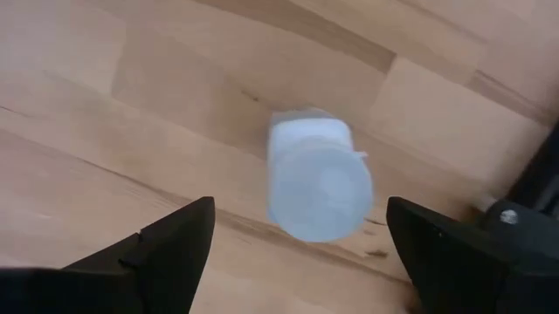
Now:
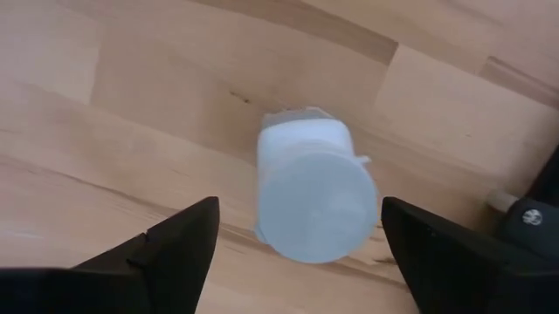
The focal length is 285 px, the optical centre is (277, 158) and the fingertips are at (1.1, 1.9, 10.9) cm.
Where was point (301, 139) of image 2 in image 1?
[309, 135]
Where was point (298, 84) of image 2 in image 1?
[303, 86]
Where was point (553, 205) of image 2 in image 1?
[527, 206]
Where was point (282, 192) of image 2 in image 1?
[292, 180]
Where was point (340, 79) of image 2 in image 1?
[341, 84]
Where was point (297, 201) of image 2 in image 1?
[304, 188]
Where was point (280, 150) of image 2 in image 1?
[290, 144]
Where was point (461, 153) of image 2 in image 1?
[448, 157]
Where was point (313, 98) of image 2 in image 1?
[316, 101]
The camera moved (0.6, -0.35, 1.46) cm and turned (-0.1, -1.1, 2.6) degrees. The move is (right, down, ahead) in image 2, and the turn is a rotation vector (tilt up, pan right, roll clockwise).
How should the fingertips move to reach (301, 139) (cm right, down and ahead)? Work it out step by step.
Match in image 1: (309, 135)
Lens distortion: small
Corrected for the turn = (309, 135) rotated by (0.1, 1.1, -2.6) degrees = (313, 133)
Disparity in x = 313 - 301 = 12 px
Pixels from centre = 313 - 277 = 36 px
Depth = (focal length · move right - pixels from centre · move ahead) / disparity = (285 · 0.6 - 36 · 1.46) / 12 = (171 - 52.56) / 12 = 118.44 / 12 = 9.9 cm
Right of the camera = (x - centre x) · depth / focal length = (301 - 277) · 9.9 / 285 = 0.8 cm
Down from the camera = (y - centre y) · depth / focal length = (139 - 158) · 9.9 / 285 = -0.7 cm
From the fingertips = (right, down, depth) - fingertips = (0.8, -0.7, 9.9) - (1.1, 1.9, 10.9) = (-0.3, -2.6, -1.0) cm
Between the fingers? no
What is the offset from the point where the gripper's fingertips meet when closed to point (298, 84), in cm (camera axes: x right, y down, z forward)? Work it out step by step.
Match in image 1: (303, 86)
Lens distortion: small
Corrected for the turn = (303, 86) rotated by (0.1, 1.1, -2.6) degrees = (305, 84)
Disparity in x = 305 - 298 = 7 px, too small to triangulate
Depth ≈ 16.1 cm
Right of the camera = (x - centre x) · depth / focal length = (298 - 277) · 16.1 / 285 = 1.2 cm
Down from the camera = (y - centre y) · depth / focal length = (84 - 158) · 16.1 / 285 = -4.2 cm
From the fingertips = (right, down, depth) - fingertips = (1.2, -4.2, 16.1) - (1.1, 1.9, 10.9) = (0.1, -6.1, 5.2) cm
Between the fingers? no
